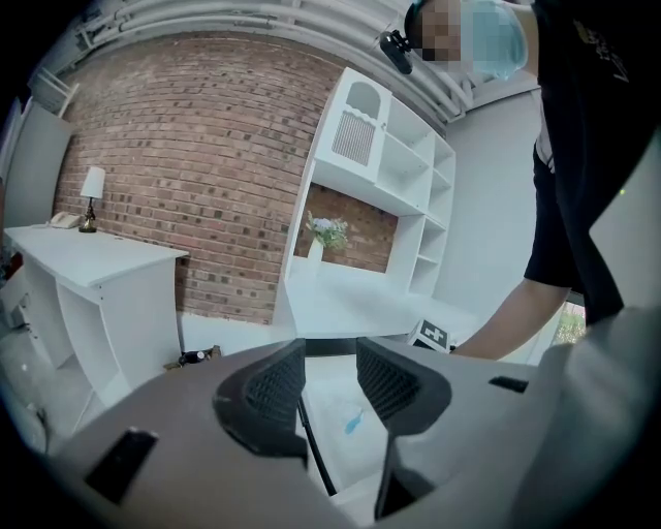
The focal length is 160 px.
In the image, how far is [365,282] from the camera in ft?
3.200

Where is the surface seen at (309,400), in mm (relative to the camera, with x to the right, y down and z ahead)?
(-45, 282, 258)

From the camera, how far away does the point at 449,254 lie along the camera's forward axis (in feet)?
4.057

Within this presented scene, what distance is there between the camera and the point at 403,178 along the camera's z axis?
99.9 cm

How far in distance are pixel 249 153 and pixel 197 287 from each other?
32.30 inches

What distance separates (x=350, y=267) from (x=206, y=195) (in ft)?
3.097

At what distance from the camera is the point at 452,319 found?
24.50 inches

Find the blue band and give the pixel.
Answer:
[354,418]

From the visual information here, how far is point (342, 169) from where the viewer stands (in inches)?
24.18

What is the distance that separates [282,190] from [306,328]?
783 mm

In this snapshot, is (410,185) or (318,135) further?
(410,185)

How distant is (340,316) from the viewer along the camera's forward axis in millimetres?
411

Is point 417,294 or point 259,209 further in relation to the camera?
point 417,294

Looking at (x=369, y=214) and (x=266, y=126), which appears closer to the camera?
(x=266, y=126)

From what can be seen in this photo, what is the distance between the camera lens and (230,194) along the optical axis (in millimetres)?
723

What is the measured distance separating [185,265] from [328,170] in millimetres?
917

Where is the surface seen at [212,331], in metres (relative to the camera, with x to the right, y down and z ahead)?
(-0.703, 0.402, 0.749)

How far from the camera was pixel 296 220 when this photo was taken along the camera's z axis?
1.948 feet
